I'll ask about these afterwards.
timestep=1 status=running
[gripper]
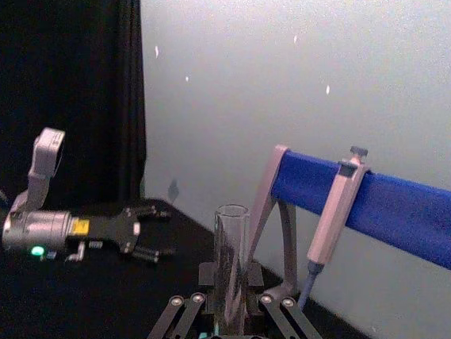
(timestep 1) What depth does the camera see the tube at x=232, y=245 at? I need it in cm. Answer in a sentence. Measured from the camera, the tube at x=232, y=245 is 13.7 cm away.
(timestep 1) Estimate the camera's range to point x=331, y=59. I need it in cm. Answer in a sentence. From where the picture was taken, point x=331, y=59 is about 49.8 cm away.
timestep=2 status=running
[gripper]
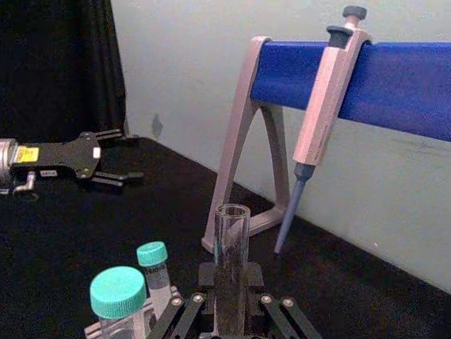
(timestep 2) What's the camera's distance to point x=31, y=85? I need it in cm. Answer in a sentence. Point x=31, y=85 is at a depth of 84.7 cm.
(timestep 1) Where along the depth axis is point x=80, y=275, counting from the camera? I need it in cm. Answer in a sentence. The distance from the camera to point x=80, y=275 is 56.5 cm.
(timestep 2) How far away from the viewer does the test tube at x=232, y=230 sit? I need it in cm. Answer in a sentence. The test tube at x=232, y=230 has a depth from the camera of 13.8 cm.
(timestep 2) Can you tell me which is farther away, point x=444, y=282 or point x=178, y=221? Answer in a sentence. Of the two, point x=444, y=282 and point x=178, y=221, the farther is point x=178, y=221.
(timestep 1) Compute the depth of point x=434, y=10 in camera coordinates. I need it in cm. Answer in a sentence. The z-distance from the camera to point x=434, y=10 is 38.5 cm.
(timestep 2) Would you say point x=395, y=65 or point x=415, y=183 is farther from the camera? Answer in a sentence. For point x=395, y=65 versus point x=415, y=183, the deeper object is point x=415, y=183.
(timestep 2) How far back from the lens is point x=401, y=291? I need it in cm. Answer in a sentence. The camera's distance to point x=401, y=291 comes out to 36.4 cm.
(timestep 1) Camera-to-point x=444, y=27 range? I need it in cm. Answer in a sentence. Seen from the camera, point x=444, y=27 lies at a depth of 37.9 cm.
